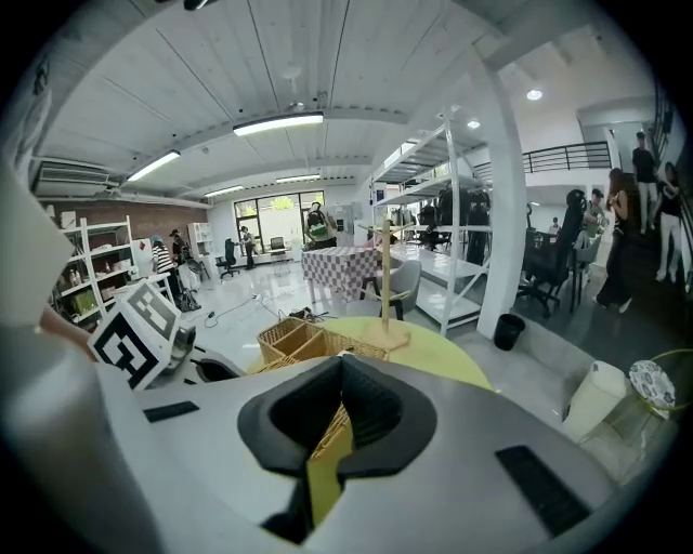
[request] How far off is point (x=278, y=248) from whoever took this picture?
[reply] Around 4.962 m
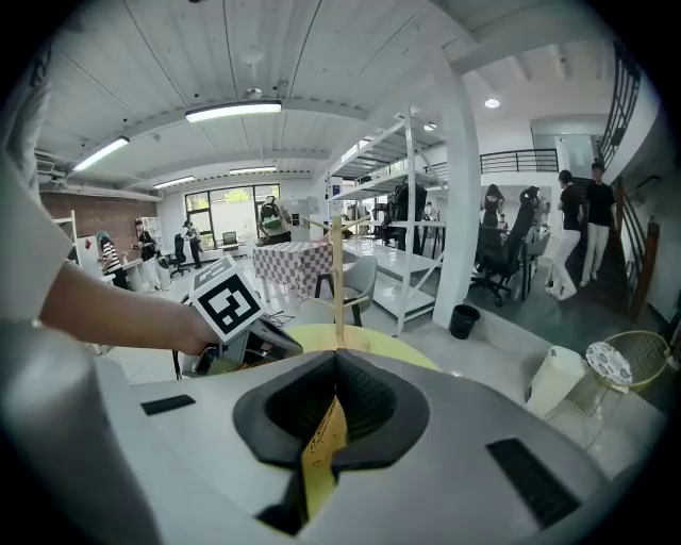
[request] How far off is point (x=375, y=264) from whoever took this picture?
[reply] Around 1.009 m
